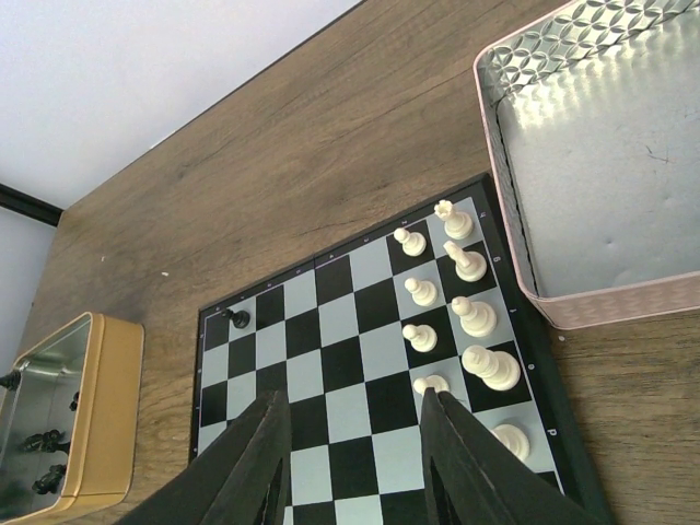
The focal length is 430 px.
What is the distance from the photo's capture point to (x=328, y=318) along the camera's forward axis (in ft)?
0.995

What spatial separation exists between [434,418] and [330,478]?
0.202 meters

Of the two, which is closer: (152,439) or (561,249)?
(561,249)

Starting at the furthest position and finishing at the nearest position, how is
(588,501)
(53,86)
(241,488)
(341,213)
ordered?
(53,86), (341,213), (588,501), (241,488)

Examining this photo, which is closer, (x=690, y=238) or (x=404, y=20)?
(x=690, y=238)

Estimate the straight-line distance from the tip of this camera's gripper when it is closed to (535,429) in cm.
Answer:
14.7

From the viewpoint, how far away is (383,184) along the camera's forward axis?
0.342 metres

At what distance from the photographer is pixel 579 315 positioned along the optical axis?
205 millimetres

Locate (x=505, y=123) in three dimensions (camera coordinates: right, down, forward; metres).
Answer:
(0.108, -0.095, 0.290)

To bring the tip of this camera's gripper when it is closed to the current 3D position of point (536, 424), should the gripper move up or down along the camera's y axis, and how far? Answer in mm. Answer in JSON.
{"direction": "down", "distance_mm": 44}

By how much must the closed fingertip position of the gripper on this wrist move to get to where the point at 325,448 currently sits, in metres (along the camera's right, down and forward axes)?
(-0.016, 0.083, 0.171)

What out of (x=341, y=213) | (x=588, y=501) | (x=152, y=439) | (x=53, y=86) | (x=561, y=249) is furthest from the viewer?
(x=53, y=86)

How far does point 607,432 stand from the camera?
0.200m

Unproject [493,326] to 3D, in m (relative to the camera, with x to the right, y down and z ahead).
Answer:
(0.079, 0.035, 0.230)

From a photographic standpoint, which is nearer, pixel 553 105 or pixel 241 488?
pixel 241 488

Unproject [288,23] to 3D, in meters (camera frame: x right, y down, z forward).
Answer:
(-0.072, -0.286, 0.508)

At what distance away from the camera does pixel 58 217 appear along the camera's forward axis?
827 mm

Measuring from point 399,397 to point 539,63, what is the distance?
0.755 ft

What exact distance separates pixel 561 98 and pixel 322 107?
23.1cm

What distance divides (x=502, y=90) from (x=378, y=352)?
0.645 feet

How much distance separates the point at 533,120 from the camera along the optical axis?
0.915ft

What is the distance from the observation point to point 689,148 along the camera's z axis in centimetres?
21.9

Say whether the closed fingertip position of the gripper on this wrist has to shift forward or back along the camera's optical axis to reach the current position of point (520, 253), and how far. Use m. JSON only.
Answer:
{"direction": "forward", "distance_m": 0.122}

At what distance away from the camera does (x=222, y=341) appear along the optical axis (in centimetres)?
36.1

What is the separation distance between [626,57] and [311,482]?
325mm

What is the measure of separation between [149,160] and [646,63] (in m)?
0.614

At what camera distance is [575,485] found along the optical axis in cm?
18.7
